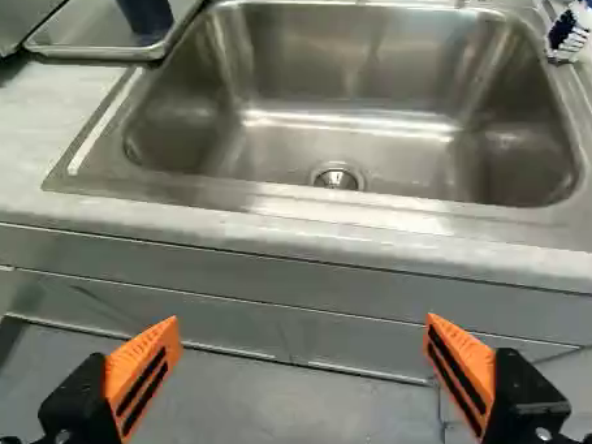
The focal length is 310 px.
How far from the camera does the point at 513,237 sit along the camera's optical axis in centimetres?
28.5

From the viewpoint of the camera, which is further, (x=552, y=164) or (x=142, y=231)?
(x=552, y=164)

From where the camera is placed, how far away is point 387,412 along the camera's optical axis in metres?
0.938

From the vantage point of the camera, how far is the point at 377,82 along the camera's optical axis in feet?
2.095

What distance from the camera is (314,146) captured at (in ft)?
2.205

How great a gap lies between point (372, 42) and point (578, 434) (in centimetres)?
72.7

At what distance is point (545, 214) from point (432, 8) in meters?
0.421

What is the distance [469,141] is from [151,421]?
1.184m

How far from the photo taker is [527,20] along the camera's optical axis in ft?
1.647

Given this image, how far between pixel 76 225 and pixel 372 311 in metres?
0.381

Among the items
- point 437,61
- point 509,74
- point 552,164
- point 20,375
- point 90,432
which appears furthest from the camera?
point 20,375

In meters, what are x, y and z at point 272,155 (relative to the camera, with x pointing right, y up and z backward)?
(-0.048, 0.134, -0.661)

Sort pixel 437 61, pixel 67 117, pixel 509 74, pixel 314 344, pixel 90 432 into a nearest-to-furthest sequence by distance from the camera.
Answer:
pixel 90 432 < pixel 67 117 < pixel 509 74 < pixel 437 61 < pixel 314 344

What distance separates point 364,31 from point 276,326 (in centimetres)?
56.2

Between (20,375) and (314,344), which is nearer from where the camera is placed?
(314,344)

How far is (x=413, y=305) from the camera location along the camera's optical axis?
385mm

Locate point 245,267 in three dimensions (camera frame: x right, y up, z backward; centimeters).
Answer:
(-6.1, -5.6, -37.2)

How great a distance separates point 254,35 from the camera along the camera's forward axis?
62.0cm

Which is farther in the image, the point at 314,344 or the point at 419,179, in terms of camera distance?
the point at 314,344

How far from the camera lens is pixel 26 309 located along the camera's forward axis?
0.878 m

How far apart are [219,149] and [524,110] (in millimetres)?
511

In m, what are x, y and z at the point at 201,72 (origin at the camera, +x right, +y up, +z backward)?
(-0.164, 0.256, -0.569)

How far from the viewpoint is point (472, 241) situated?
286 millimetres
